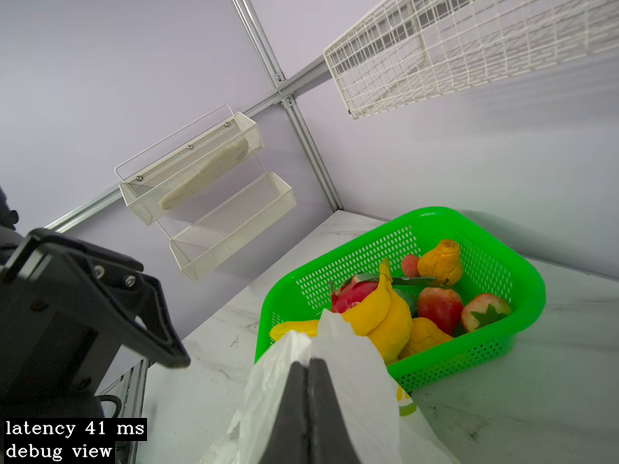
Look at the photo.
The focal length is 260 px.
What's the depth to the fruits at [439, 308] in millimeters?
370 millimeters.
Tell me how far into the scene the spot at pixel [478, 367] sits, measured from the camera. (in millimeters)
338 millimeters.
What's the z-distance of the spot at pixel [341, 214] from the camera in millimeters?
846 millimeters.
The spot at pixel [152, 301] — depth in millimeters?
162 millimeters.
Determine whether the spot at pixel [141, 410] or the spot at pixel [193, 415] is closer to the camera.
The spot at pixel [193, 415].
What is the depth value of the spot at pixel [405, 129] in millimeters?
498 millimeters.
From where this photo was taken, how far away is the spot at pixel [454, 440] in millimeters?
296 millimeters.
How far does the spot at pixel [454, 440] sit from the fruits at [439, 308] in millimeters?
140 millimeters.
